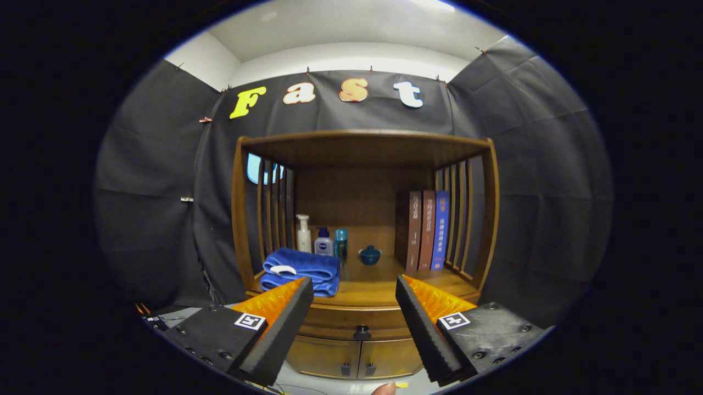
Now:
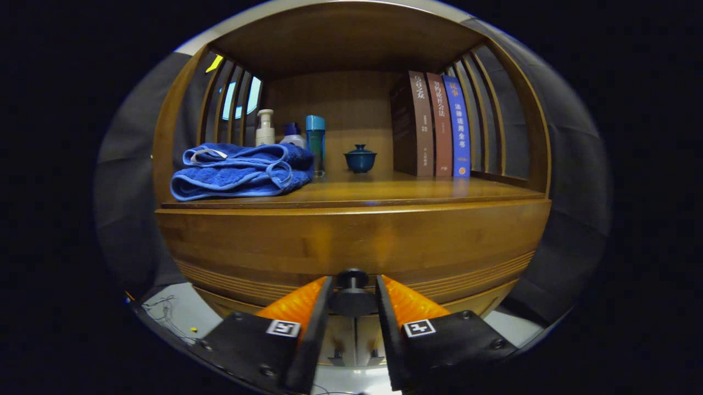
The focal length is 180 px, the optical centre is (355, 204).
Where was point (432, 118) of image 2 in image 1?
[421, 233]
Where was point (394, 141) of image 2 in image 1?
[395, 235]
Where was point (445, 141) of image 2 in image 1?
[428, 248]
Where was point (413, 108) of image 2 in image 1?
[408, 225]
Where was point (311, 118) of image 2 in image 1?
[339, 232]
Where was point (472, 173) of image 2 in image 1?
[445, 265]
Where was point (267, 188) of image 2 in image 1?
[323, 293]
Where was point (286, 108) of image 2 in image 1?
[316, 202]
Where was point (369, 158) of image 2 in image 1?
[376, 258]
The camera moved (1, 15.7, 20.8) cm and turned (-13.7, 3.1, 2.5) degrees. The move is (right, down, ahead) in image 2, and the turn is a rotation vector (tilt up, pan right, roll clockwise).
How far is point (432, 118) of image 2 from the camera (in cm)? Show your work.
Same point in image 1: (421, 233)
Lens distortion: too large to triangulate
Depth ≈ 28.7 cm
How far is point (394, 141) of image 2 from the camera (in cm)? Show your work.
Same point in image 1: (395, 235)
Lens distortion: too large to triangulate
Depth ≈ 43.4 cm
